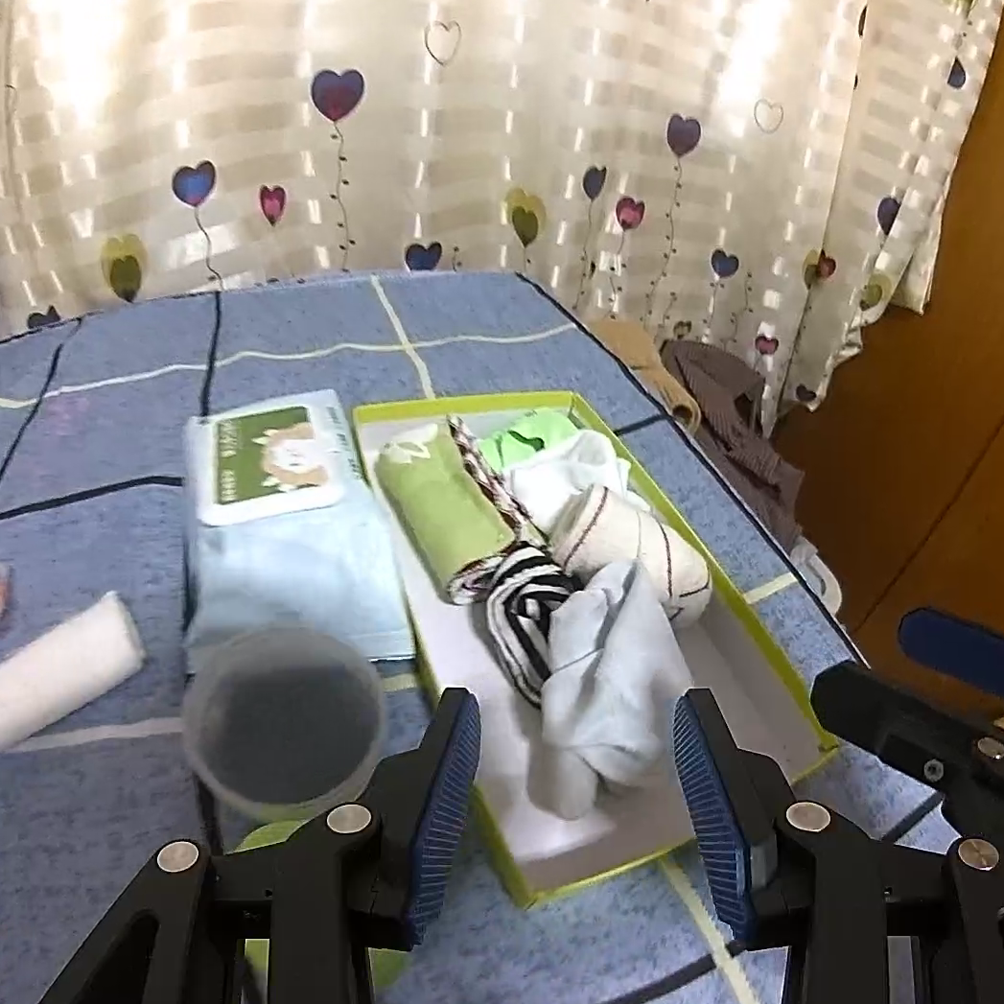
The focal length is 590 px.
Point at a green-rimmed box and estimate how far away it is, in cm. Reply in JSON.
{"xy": [546, 857], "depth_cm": 20.5}
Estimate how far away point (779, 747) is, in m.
0.255
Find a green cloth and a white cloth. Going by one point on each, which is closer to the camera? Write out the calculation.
Green cloth: at (455, 528), depth: about 27.9 cm
White cloth: at (615, 684), depth: about 21.1 cm
Depths: 21.1 < 27.9
Closer: white cloth
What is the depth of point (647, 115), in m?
0.608
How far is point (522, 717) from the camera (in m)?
0.247
